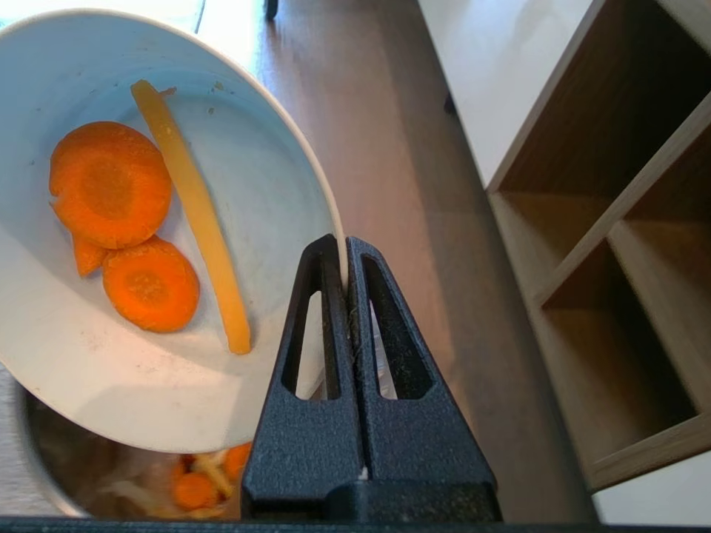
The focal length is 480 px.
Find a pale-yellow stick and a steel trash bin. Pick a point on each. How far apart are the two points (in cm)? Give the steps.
Pale-yellow stick: at (193, 215), depth ≈ 16.4 cm
Steel trash bin: at (42, 474), depth ≈ 23.4 cm
Offset across the image ≈ 15.2 cm
Depth offset = 23.4 - 16.4 = 7.0 cm
Straight-line distance = √(offset across the image² + depth offset²) = √(15.2² + 7.0²) = 16.7 cm
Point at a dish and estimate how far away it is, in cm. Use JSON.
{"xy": [49, 354], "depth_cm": 16.2}
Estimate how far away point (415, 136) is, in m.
0.900
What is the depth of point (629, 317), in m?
0.506
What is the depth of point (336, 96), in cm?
95.1
